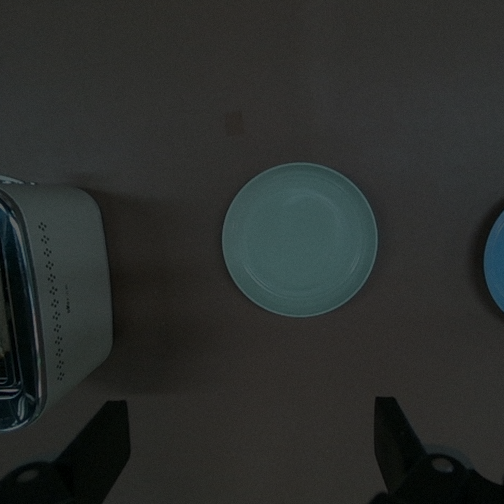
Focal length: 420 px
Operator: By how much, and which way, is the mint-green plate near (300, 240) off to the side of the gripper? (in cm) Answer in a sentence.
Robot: I'd say 3.7 cm right.
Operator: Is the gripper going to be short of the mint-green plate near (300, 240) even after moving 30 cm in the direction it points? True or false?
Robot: True
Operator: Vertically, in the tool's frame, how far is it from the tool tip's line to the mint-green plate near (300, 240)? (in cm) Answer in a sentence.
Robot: That's 4.2 cm up, gripper frame.
